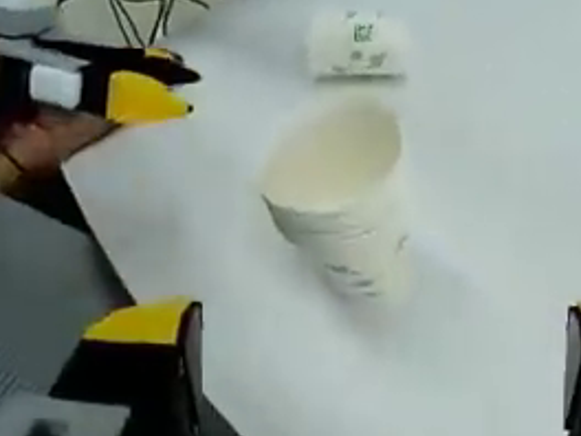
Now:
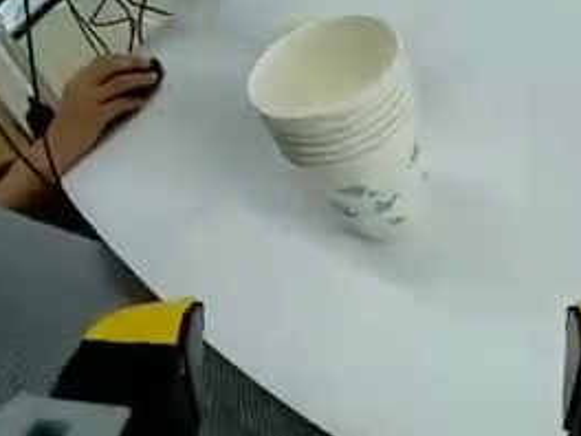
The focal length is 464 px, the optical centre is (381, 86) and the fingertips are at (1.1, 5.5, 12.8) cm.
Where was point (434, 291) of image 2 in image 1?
[407, 365]
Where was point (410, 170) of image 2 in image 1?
[396, 255]
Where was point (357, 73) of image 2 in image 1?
[356, 176]
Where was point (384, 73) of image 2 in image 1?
[380, 180]
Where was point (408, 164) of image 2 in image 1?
[394, 250]
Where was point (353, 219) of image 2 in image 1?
[337, 285]
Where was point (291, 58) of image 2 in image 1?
[297, 147]
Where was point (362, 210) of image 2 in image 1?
[345, 282]
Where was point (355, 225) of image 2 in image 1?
[339, 288]
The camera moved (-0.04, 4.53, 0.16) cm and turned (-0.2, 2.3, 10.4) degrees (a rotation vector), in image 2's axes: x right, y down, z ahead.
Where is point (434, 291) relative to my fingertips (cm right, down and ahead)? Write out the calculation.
In image 1: (407, 365)
Lens distortion: too large to triangulate
Depth ≈ 22.6 cm
Right of the camera ≈ 2.8 cm
Down from the camera ≈ 10.8 cm
Offset = (right, down, depth) − fingertips = (2.8, 10.8, 22.6) − (1.1, 5.5, 12.8) = (1.7, 5.3, 9.8) cm
Between the fingers? no
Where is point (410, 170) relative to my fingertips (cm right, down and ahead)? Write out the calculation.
In image 1: (396, 255)
Lens distortion: too large to triangulate
Depth ≈ 23.7 cm
Right of the camera = (x − centre x) × depth / focal length = (410 − 381) × 23.7 / 464 = 1.5 cm
Down from the camera = (y − centre y) × depth / focal length = (170 − 86) × 23.7 / 464 = 4.3 cm
Offset = (right, down, depth) − fingertips = (1.5, 4.3, 23.7) − (1.1, 5.5, 12.8) = (0.4, -1.2, 10.9) cm
Between the fingers? no
